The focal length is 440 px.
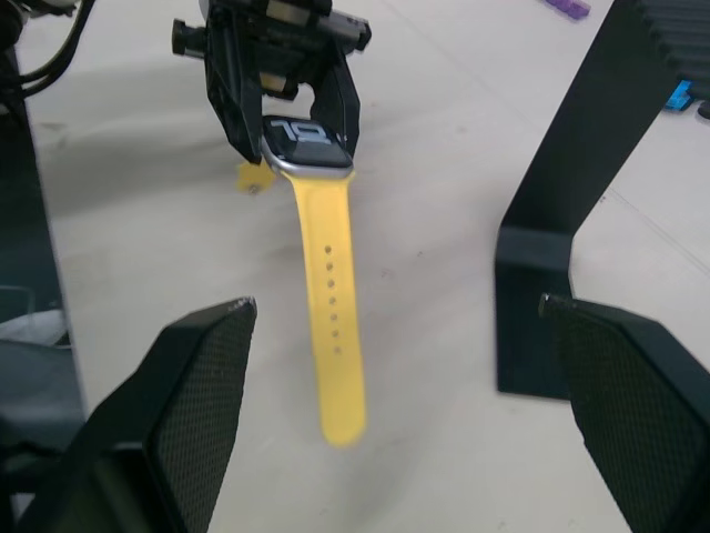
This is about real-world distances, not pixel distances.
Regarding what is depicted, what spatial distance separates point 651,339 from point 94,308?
296 mm

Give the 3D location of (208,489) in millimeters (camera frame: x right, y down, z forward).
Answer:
(-24, 36, 72)

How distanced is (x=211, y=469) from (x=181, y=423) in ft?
0.053

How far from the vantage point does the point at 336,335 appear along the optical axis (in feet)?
0.617

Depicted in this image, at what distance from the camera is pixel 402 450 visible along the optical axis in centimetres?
23.2

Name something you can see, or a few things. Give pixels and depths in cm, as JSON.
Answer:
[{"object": "holed strap", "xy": [331, 322], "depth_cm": 18.6}]

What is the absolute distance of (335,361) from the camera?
191 mm

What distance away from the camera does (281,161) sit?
6.69 inches

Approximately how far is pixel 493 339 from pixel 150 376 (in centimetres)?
24.3

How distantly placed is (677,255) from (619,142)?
0.473 ft

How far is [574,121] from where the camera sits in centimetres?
23.0

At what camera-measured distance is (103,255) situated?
0.300 meters

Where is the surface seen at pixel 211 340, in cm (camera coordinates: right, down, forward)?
(-2.4, 1.2, 7.3)

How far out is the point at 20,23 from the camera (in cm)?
24.2

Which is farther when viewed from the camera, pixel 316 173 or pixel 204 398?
pixel 316 173

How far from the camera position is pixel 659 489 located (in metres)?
0.066

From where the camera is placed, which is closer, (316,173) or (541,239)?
(316,173)

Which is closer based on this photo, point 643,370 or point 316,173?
point 643,370
